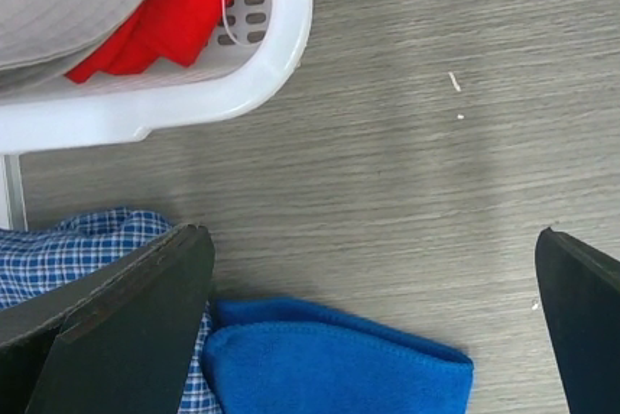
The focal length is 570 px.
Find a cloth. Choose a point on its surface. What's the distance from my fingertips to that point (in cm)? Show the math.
Where the fingertips would meet: pixel (372, 239), depth ≈ 14.9 cm
Cloth: pixel (344, 406), depth ≈ 27.9 cm
Forward = object depth - fingertip depth = 27.9 - 14.9 = 13.0 cm
Right of the fingertips ≈ -1.7 cm
Down from the fingertips ≈ 9.8 cm
Straight-line distance = sqrt(forward^2 + right^2 + down^2) = sqrt(13.0^2 + (-1.7)^2 + 9.8^2) = 16.4 cm
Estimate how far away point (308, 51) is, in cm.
29.3
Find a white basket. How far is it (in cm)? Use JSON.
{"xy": [113, 109], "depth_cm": 19.6}
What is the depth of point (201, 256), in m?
0.142
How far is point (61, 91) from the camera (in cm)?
25.5
